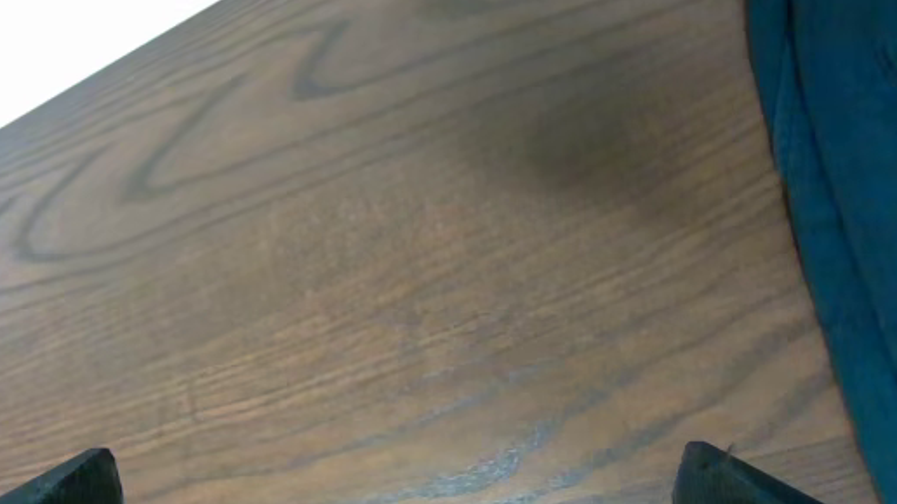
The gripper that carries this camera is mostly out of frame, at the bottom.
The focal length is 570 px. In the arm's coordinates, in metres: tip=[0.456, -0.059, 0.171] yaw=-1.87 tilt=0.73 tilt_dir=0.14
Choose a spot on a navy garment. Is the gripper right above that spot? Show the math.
Navy garment: pixel (852, 33)
Going straight down, the gripper lands at: (531, 442)
Error right in the image ≈ 0.141 m
Error up in the image ≈ 0.168 m
Image right, in the arm's axes = (cos(yaw), sin(yaw)) = (cos(-1.87), sin(-1.87)) = (-0.295, -0.956)
Image up, in the arm's axes = (-sin(yaw), cos(yaw)) = (0.956, -0.295)
Move = error right × image right + error up × image up = 0.141 × (-0.295, -0.956) + 0.168 × (0.956, -0.295) = (0.119, -0.184) m
New position = tip + move = (0.456, -0.059) + (0.119, -0.184) = (0.575, -0.243) m
Length of the move = √(0.119² + (-0.184)²) = 0.219 m
Lined up (within 0.02 m)? 0.219 ≥ 0.02, so no
